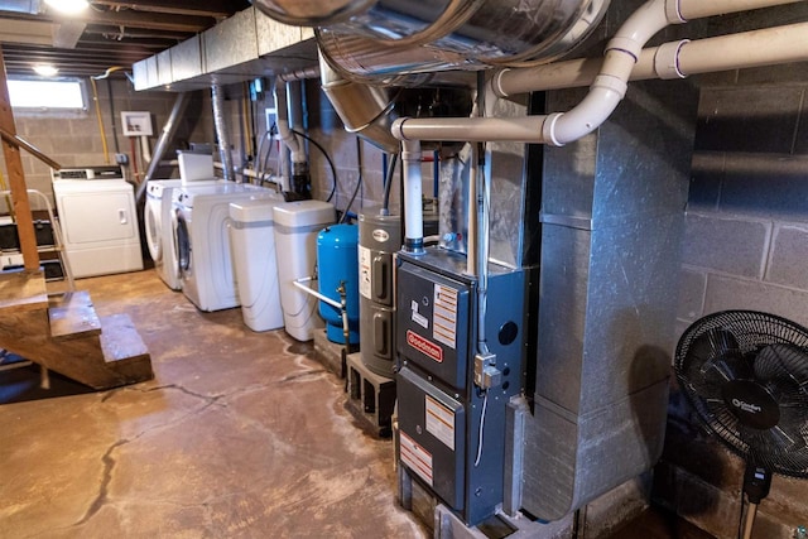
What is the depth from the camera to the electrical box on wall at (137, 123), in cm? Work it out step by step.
Edge pixels: (121, 124), (152, 124)
Physical size across the view: about 36.0 cm
Size in pixels = 152 - 121 = 31 px
Focal length: about 530 px
Depth = focal length * physical size / size in pixels = 530 * 36.0 / 31 = 615.5 cm
